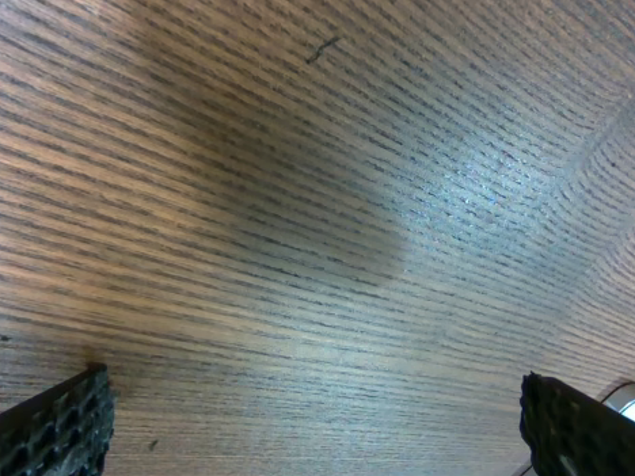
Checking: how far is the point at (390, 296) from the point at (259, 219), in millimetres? About 42mm.
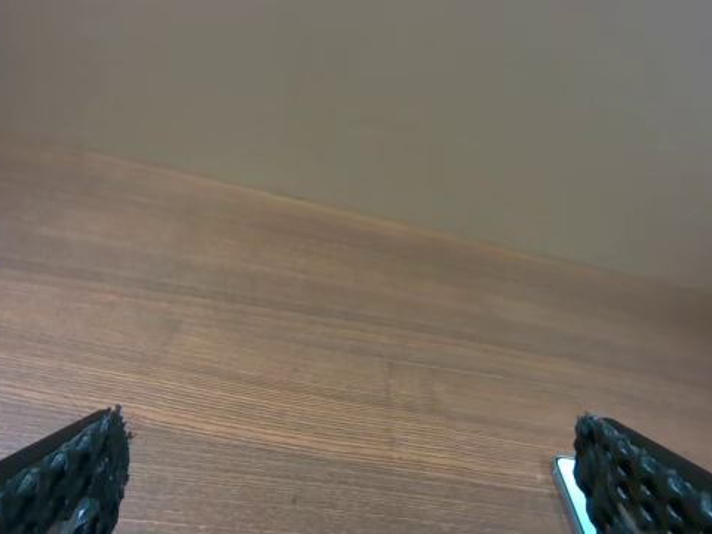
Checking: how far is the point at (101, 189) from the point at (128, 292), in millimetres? About 188mm.
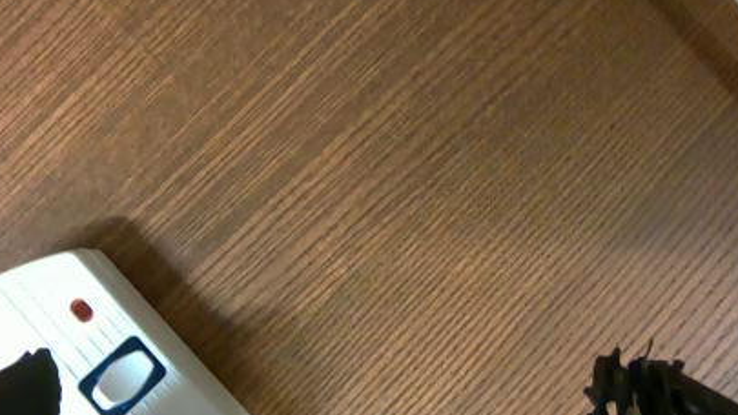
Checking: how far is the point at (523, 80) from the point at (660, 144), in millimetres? About 46mm.
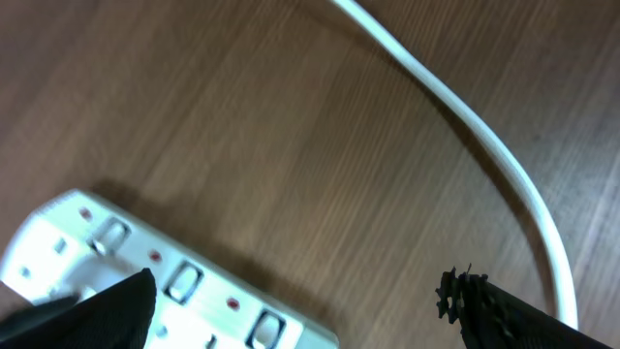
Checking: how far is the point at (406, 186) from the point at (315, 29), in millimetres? About 128mm.
